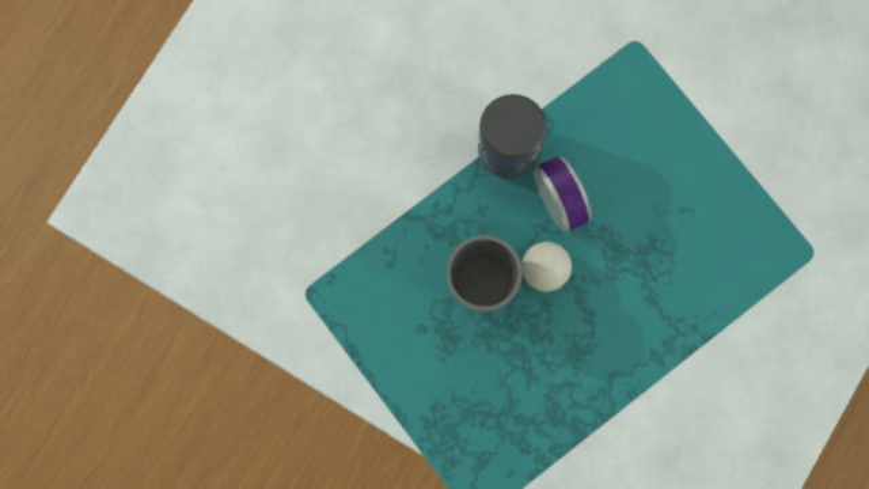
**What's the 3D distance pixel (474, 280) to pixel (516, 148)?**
~7 inches

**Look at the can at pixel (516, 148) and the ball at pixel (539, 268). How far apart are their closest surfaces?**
~3 inches

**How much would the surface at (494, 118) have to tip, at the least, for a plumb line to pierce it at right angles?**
~0 degrees

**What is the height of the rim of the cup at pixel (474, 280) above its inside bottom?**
~4 inches

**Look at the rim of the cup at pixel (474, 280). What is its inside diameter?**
~3 inches

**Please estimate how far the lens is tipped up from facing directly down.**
~8 degrees

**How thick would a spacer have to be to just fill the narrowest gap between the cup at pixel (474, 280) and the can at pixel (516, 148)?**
~3 inches

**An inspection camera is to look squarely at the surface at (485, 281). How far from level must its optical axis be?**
~90 degrees

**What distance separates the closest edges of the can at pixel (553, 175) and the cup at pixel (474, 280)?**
~3 inches

